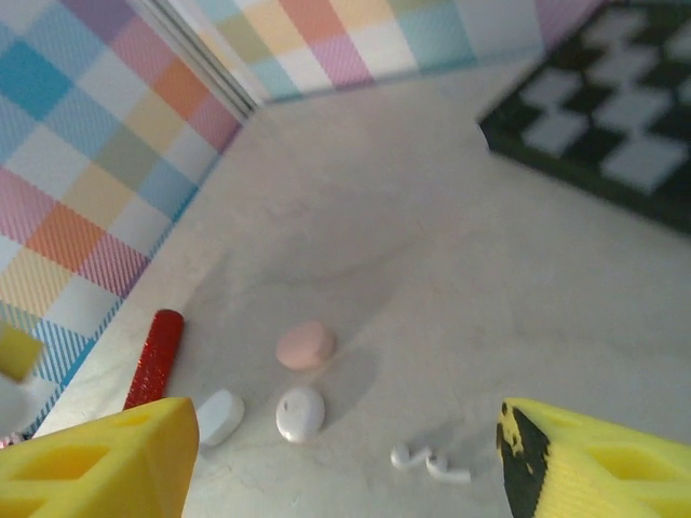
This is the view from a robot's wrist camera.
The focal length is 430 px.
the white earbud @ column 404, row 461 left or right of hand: right
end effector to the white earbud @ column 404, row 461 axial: 0.153 m
